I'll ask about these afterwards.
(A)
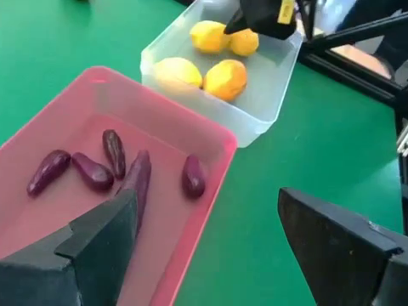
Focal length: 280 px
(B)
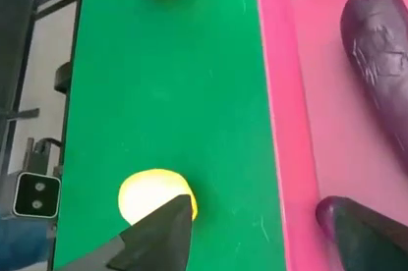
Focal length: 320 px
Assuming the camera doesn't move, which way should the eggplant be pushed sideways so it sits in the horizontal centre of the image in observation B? left
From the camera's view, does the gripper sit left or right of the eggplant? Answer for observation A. right
